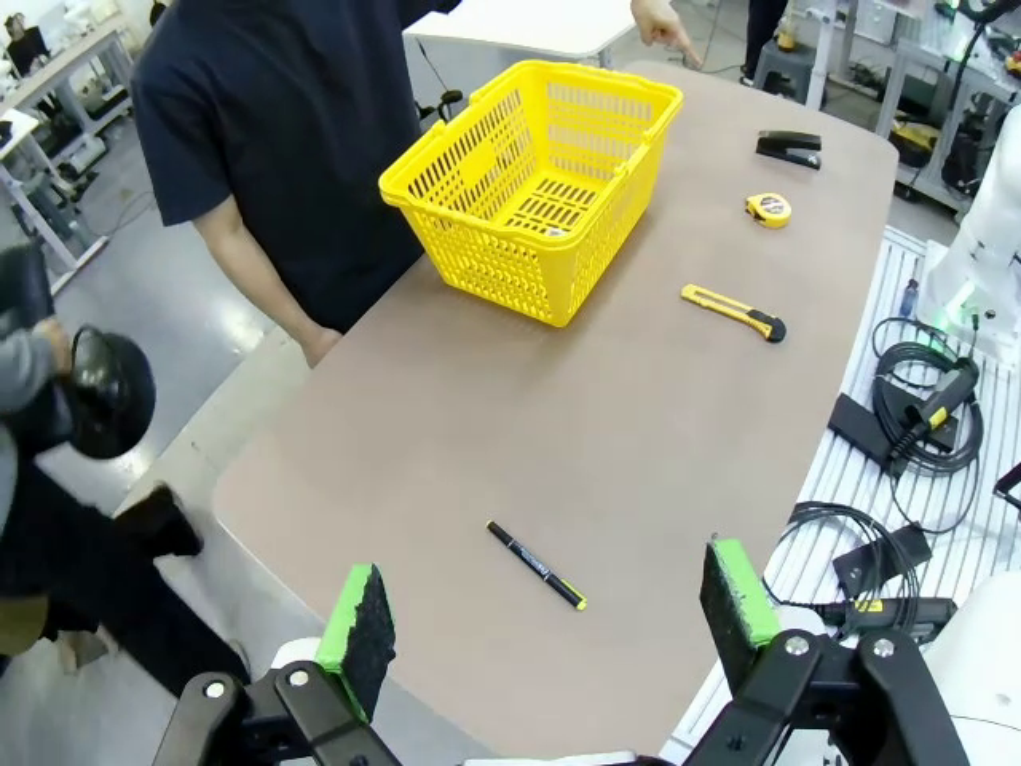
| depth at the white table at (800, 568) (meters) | 0.66 |
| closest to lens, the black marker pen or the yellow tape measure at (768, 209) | black marker pen |
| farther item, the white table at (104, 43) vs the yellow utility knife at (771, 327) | white table |
